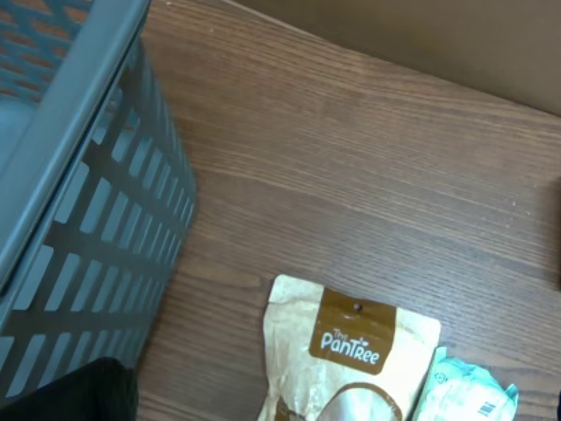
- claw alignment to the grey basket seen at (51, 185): Left by 9.8 cm, up by 1.9 cm
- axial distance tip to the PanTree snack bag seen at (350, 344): 21.7 cm
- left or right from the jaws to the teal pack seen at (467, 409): Right
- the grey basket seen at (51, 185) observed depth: 14.9 cm
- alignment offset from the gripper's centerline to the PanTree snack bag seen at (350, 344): Right by 0.5 cm, down by 17.7 cm
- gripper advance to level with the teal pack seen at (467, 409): 19.7 cm
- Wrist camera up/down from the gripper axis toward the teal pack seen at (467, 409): Down
